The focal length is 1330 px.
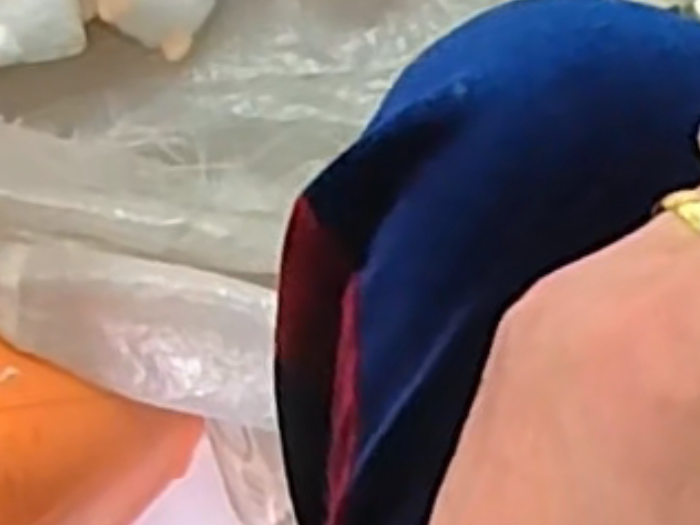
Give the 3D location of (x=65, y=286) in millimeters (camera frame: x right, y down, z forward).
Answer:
(-129, 11, 594)

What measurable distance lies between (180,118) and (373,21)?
0.410 ft

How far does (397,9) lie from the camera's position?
2.521 ft

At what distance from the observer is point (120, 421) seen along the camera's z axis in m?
0.623

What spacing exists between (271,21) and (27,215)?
221 mm

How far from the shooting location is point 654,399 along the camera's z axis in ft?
0.750

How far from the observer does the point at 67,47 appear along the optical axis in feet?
2.315

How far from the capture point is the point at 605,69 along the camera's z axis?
12.09 inches

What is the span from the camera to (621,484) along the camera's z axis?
232mm

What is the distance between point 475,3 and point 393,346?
473 mm

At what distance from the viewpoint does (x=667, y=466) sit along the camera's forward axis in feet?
0.754

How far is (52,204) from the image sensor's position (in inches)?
23.89

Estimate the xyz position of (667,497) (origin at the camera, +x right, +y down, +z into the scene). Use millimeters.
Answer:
(53, 40, 231)

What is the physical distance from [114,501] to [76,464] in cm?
6.6

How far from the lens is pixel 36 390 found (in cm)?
56.3

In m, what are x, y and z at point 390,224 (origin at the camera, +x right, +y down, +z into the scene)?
(0.010, -0.009, 0.326)

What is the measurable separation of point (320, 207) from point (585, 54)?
0.074 m
